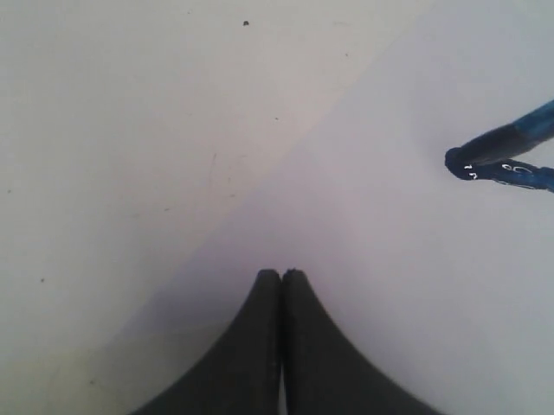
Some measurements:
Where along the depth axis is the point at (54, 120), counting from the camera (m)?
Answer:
0.138 m.
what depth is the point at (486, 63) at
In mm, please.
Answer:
241 mm.
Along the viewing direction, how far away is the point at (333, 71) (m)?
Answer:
0.197 m.
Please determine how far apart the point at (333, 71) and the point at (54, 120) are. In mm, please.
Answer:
118 mm.
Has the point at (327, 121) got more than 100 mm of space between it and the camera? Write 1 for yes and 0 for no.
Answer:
1
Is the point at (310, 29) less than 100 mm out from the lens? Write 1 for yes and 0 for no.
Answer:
0
